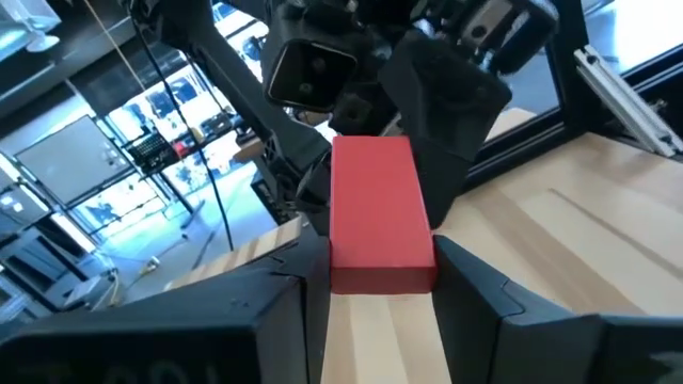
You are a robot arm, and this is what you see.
[request] How far into the scene is the spot at pixel (37, 78), counting from the camera?
[reply] roughly 3840mm
[request] i need the depth for the spot at pixel (259, 203)
[reply] roughly 3529mm
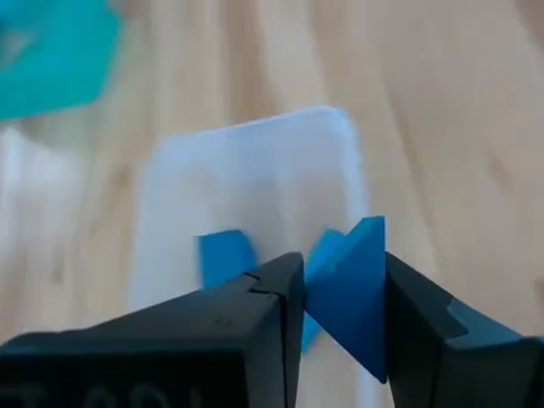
[request] How far into the scene is the spot at pixel (476, 320), counting from the camera?
[reply] roughly 63mm
[request] i need the depth for the spot at pixel (460, 213)
[reply] roughly 200mm
